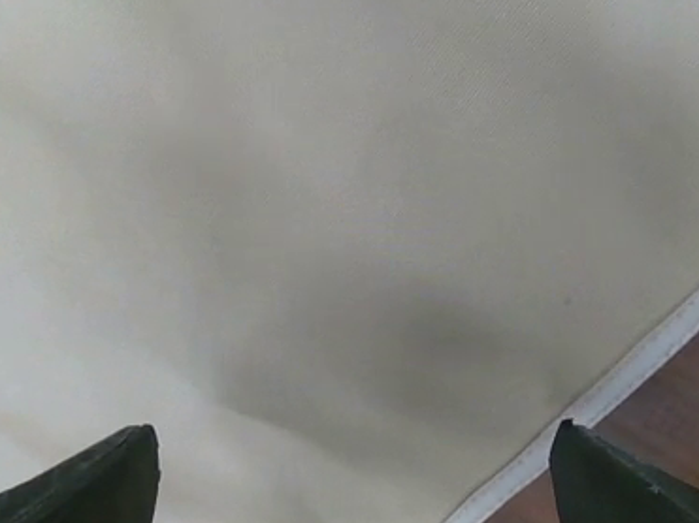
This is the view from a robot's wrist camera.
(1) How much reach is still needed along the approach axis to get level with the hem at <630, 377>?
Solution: Approx. 0.5 in.
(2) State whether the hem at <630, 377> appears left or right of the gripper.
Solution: Should be right.
